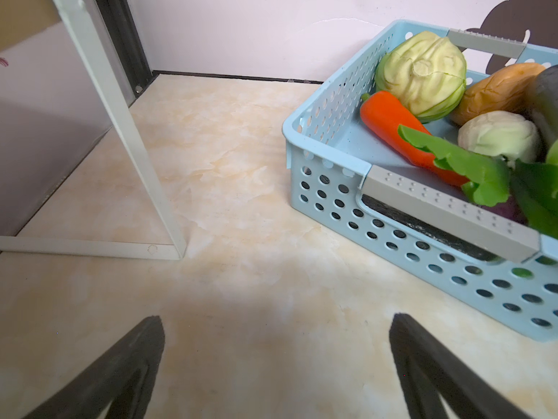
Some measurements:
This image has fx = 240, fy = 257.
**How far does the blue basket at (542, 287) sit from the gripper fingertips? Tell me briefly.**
It measures 147 millimetres.

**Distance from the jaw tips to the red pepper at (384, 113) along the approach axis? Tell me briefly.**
206 millimetres ahead.

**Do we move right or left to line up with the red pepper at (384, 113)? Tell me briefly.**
The red pepper at (384, 113)? right.

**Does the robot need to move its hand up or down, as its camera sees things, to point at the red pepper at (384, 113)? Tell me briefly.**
Up, in the camera frame.

